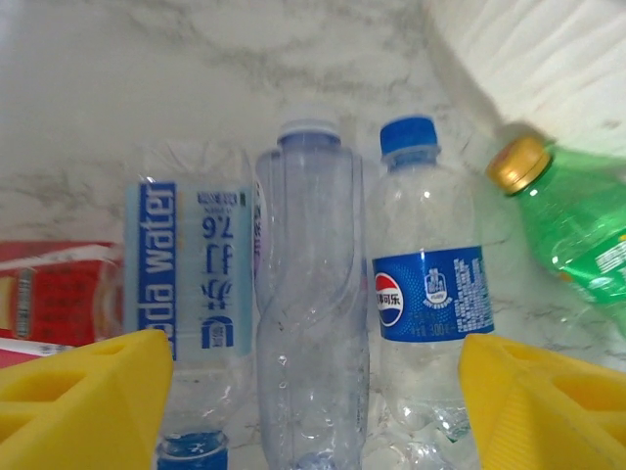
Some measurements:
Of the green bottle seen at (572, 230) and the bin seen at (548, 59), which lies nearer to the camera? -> Should be the bin.
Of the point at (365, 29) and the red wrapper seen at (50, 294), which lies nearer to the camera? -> Should be the red wrapper seen at (50, 294).
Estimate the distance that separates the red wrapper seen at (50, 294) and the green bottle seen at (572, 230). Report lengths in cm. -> roughly 24.6 cm
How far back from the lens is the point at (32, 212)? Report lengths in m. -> Approximately 0.208 m.
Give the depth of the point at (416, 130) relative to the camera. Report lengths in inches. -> It's roughly 7.9 in from the lens.
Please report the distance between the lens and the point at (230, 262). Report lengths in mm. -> It's 165 mm away.
